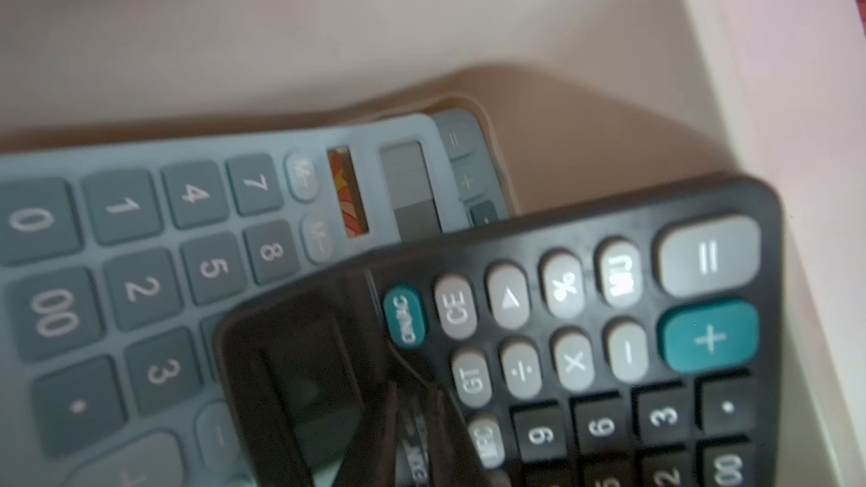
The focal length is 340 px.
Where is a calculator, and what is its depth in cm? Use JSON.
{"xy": [592, 322], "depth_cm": 9.3}
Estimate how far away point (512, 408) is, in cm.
9.8
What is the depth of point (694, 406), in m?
0.095
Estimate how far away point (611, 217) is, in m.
0.087
